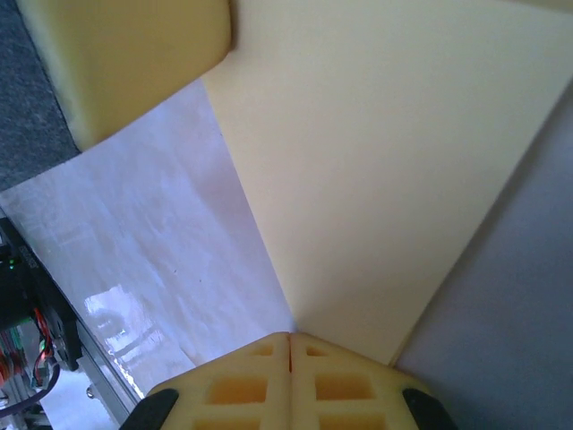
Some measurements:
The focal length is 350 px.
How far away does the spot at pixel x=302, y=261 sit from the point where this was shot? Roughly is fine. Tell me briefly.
Around 8 centimeters.
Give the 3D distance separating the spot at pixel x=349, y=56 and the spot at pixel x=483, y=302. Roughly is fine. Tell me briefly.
roughly 5 centimeters
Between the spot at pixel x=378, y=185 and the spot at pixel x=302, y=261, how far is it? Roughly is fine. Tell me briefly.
Approximately 3 centimeters.
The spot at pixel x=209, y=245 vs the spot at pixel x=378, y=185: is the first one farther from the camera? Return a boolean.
true
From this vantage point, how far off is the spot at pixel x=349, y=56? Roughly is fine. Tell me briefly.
Roughly 6 centimeters from the viewpoint.
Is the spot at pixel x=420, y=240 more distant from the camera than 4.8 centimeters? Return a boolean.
true
